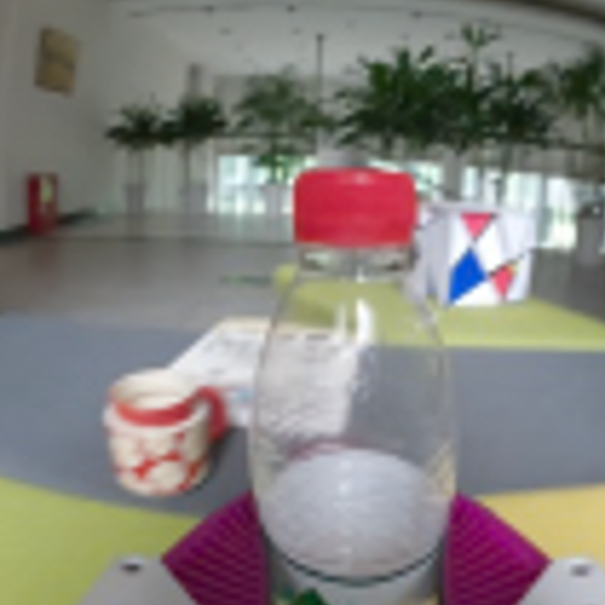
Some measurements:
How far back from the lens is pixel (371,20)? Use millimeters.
6400 millimeters
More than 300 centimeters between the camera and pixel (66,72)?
yes
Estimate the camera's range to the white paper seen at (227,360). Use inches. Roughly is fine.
28 inches
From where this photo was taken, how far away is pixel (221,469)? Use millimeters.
471 millimeters
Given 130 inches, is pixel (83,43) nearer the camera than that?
no
